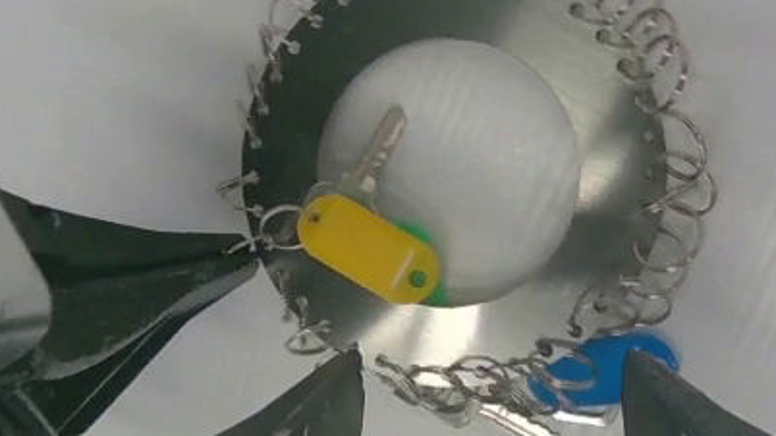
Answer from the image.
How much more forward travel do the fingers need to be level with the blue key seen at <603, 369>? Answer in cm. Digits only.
6.1
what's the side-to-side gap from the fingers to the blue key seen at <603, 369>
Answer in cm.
3.8 to the right
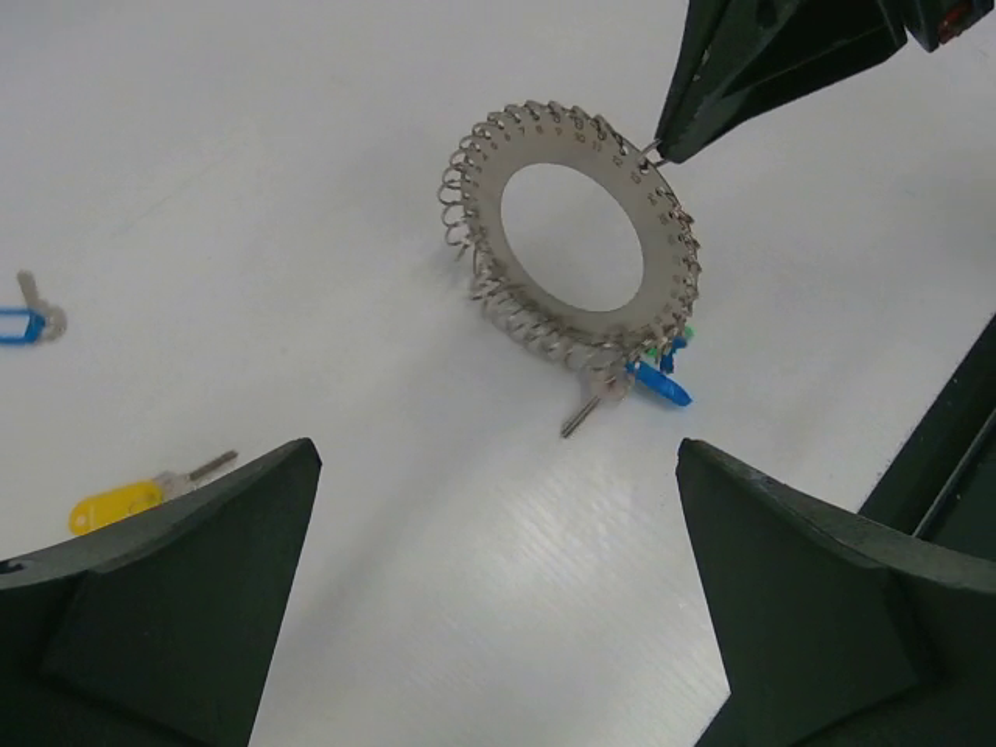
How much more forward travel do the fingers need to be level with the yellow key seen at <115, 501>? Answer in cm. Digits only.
7.3
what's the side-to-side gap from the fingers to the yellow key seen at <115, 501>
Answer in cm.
20.3 to the left
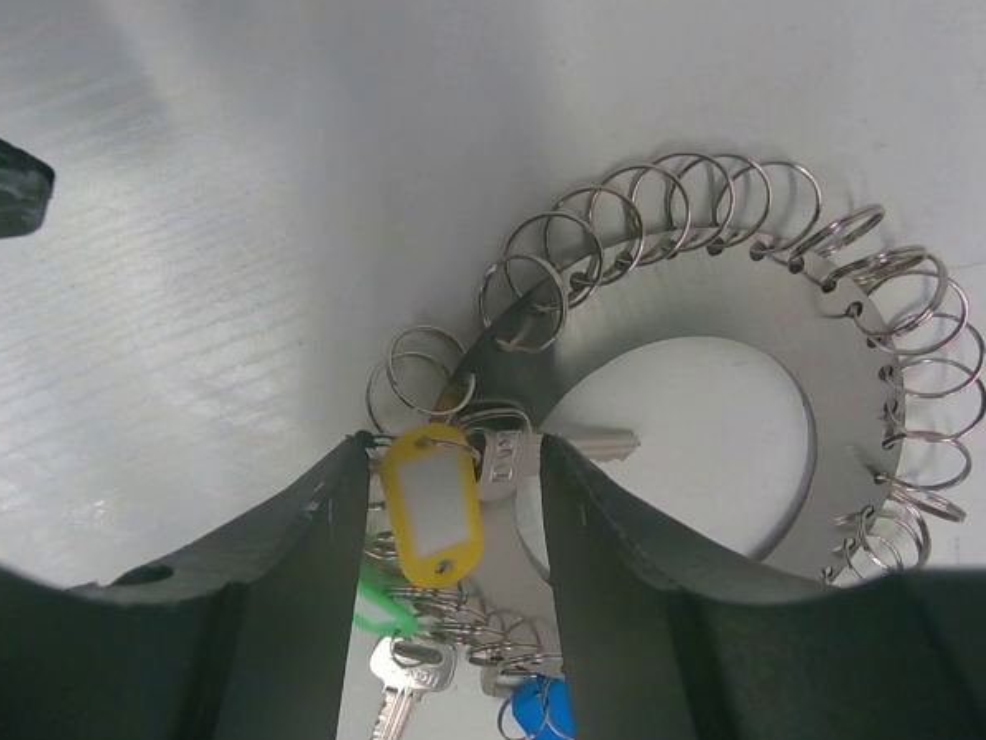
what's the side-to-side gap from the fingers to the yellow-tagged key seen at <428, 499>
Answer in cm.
0.6 to the left
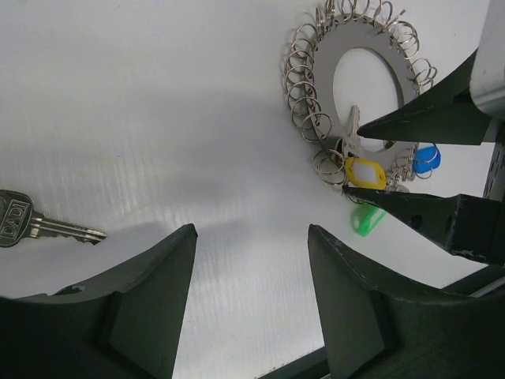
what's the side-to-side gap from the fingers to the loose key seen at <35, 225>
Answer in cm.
9.8 to the left
